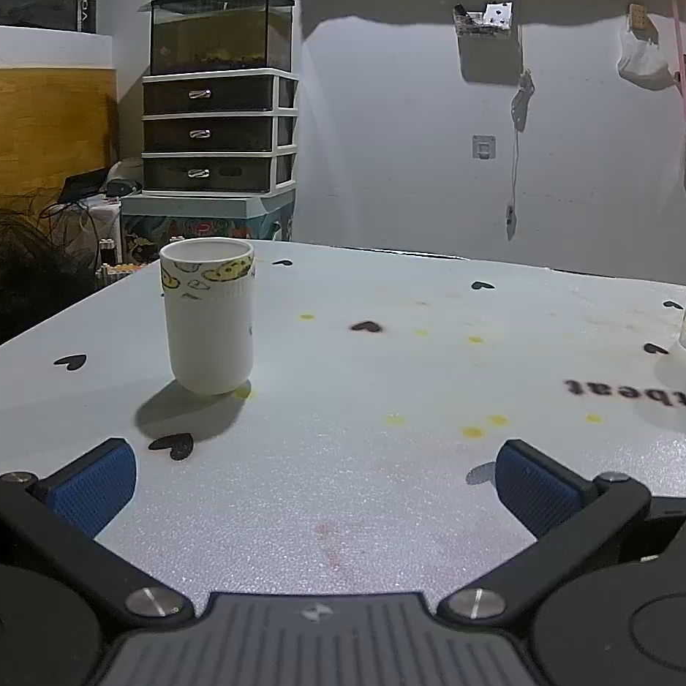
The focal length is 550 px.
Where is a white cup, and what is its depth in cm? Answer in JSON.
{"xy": [208, 276], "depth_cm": 33.2}
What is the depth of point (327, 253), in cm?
72.6
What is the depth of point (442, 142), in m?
1.210
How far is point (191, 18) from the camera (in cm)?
109.4
